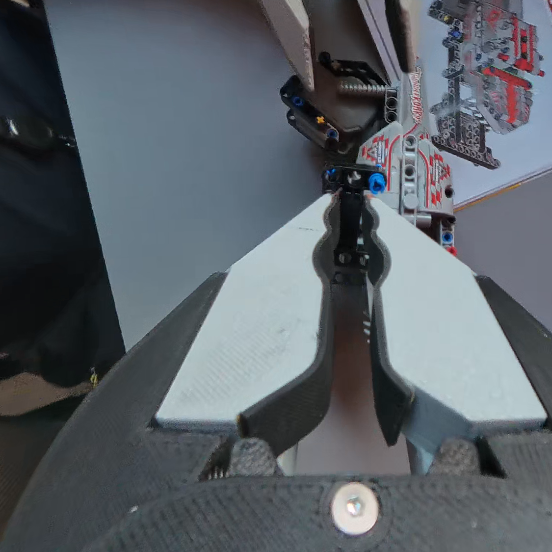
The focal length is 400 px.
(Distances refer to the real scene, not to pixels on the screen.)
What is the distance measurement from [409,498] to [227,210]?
25.4cm

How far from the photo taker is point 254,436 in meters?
0.069

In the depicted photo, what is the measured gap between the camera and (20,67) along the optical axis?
0.344 meters

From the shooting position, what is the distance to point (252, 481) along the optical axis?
57 mm

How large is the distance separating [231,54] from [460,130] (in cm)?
17.3

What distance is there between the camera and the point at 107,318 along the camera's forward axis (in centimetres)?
41.8

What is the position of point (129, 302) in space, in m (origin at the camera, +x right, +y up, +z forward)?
(-0.100, -0.016, 0.317)

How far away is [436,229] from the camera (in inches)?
7.75

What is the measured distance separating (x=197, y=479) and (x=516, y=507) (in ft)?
0.142

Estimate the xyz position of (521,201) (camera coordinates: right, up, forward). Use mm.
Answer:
(157, 48, 222)

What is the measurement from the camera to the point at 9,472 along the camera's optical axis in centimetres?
39.5

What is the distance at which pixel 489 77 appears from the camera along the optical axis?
223 mm

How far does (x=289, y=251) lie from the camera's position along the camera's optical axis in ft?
0.343

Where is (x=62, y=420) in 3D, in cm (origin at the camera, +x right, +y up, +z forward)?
(-17.0, -11.7, 38.9)

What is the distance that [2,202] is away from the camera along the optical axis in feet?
1.111

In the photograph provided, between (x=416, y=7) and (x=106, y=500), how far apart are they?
0.190 m
